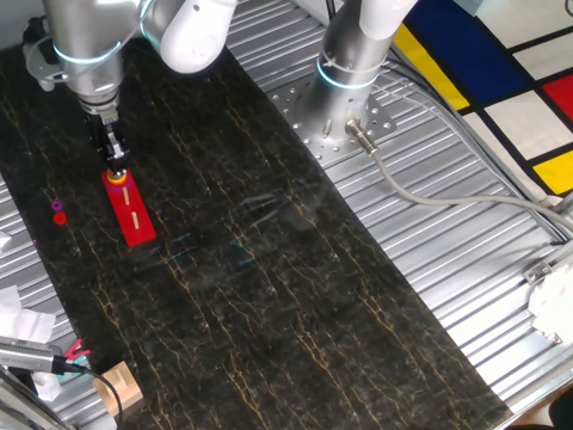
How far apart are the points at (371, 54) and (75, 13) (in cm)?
54.5
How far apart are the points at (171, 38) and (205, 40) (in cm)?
4.8
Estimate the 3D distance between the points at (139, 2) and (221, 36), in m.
0.12
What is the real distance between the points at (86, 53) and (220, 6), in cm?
21.1
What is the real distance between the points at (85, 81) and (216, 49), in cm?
21.5
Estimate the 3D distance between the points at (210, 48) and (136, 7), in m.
0.12
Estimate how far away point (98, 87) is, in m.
0.85
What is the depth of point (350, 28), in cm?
96.4
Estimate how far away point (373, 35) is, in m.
0.96
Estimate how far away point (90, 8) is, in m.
0.73
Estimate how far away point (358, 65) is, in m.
1.02
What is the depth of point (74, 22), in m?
0.74
